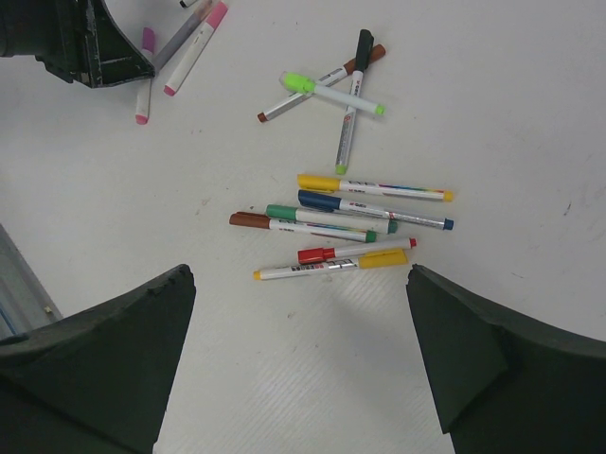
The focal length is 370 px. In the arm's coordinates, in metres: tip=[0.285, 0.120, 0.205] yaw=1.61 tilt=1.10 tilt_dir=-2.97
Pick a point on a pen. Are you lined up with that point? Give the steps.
Pen: at (316, 200)
Going straight down, the gripper lands at: (354, 291)
Error right in the image: about -0.032 m
Error up in the image: about 0.083 m
Image right, in the arm's axes = (cos(yaw), sin(yaw)) = (cos(1.61), sin(1.61)) = (-0.039, 0.999)
Image up, in the arm's axes = (-sin(yaw), cos(yaw)) = (-0.999, -0.039)
Move = error right * image right + error up * image up = -0.032 * (-0.039, 0.999) + 0.083 * (-0.999, -0.039) = (-0.082, -0.035) m
Target = tip + move = (0.285, 0.120) + (-0.082, -0.035) = (0.203, 0.085) m
Distance to move = sqrt((-0.082)^2 + (-0.035)^2) = 0.089 m
Lined up (within 0.02 m)? 0.089 >= 0.02, so no
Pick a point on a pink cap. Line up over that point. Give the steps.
Pink cap: at (218, 19)
Going straight down, the gripper lands at: (354, 291)
Error right in the image: about -0.148 m
Error up in the image: about 0.309 m
Image right, in the arm's axes = (cos(yaw), sin(yaw)) = (cos(1.61), sin(1.61)) = (-0.039, 0.999)
Image up, in the arm's axes = (-sin(yaw), cos(yaw)) = (-0.999, -0.039)
Move = error right * image right + error up * image up = -0.148 * (-0.039, 0.999) + 0.309 * (-0.999, -0.039) = (-0.303, -0.160) m
Target = tip + move = (0.285, 0.120) + (-0.303, -0.160) = (-0.018, -0.040) m
Distance to move = sqrt((-0.303)^2 + (-0.160)^2) = 0.343 m
Lined up before the move (within 0.02 m)? 0.343 >= 0.02, so no
